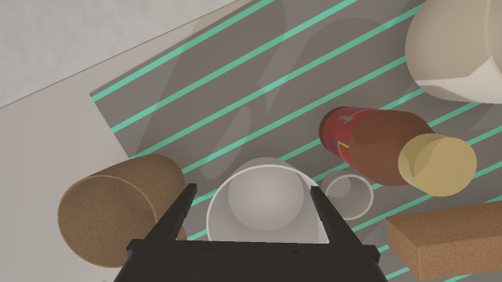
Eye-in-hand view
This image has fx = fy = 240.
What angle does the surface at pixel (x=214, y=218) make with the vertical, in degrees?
9
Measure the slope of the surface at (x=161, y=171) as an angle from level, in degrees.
87
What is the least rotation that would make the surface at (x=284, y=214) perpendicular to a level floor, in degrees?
90
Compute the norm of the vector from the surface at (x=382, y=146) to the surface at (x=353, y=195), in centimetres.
12
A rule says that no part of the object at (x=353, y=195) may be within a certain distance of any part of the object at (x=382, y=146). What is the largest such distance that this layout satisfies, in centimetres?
1
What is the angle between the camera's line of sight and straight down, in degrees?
10
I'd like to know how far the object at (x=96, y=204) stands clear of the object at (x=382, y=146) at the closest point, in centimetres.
15
